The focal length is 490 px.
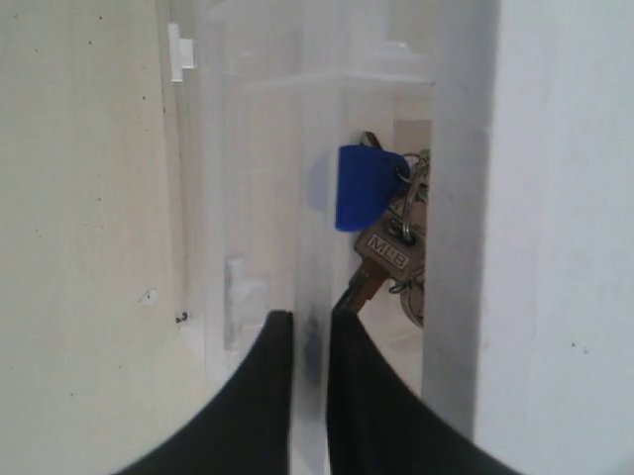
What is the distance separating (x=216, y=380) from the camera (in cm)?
32.7

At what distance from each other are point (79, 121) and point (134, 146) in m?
0.030

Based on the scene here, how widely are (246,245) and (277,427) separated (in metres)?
0.243

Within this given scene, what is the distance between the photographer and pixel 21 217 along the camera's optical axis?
25.5 cm

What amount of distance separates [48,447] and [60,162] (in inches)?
6.37

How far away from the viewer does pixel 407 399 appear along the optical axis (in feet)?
0.263

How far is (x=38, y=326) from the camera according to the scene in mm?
268

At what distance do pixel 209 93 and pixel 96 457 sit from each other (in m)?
0.228

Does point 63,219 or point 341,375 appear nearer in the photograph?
point 341,375

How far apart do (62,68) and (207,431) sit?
0.793 feet

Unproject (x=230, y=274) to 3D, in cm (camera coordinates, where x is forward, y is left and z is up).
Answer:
(31.6, 5.5, -3.8)

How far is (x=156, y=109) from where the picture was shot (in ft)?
0.921

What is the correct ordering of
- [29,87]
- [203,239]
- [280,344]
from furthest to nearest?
[203,239], [29,87], [280,344]

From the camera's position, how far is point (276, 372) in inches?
3.44

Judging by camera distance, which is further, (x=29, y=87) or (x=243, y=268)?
(x=243, y=268)

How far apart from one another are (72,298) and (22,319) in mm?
26

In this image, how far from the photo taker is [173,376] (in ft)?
1.025

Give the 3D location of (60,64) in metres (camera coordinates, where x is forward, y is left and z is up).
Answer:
(0.252, 0.130, 0.078)

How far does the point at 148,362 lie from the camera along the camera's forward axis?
303mm

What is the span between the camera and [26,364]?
267mm

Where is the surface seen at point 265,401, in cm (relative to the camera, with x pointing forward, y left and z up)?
(7.8, 0.8, -2.9)

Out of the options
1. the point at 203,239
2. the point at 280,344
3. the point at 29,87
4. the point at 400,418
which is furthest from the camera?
the point at 203,239

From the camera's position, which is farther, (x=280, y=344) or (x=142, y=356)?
(x=142, y=356)
